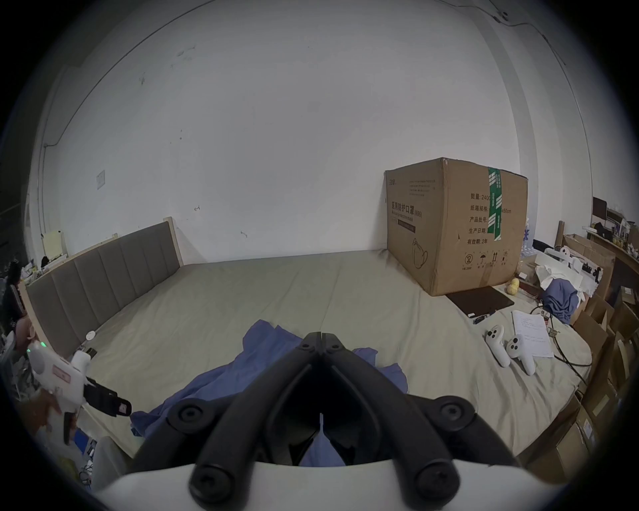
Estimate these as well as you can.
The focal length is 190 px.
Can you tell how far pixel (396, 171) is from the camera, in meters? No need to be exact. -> That's 0.86 meters.
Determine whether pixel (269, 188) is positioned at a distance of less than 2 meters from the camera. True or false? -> True.
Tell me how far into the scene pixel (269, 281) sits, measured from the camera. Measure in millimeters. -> I'd say 851 millimeters.
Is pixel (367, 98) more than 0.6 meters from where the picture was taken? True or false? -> True.
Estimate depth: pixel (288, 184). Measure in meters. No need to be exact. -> I'd estimate 1.06 meters.
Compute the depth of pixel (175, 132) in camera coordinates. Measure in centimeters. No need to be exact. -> Roughly 91 centimeters from the viewpoint.
